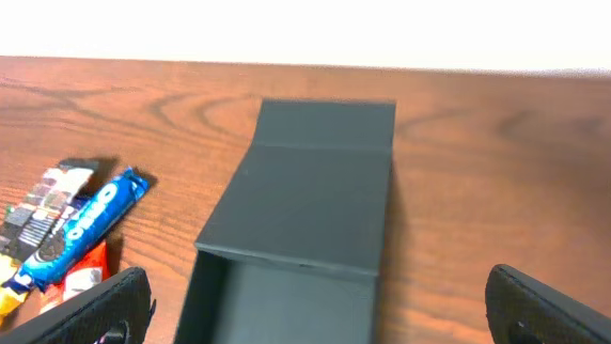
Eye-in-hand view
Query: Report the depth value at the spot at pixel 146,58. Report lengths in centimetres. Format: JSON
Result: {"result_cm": 63.3}
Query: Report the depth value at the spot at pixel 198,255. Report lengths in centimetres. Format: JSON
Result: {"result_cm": 39.1}
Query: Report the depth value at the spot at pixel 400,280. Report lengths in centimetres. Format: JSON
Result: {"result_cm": 39.9}
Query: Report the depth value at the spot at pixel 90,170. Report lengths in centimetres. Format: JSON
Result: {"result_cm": 52.3}
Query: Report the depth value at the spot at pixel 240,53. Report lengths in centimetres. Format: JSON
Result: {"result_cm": 57.2}
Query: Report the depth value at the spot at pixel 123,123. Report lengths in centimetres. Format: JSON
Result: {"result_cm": 58.6}
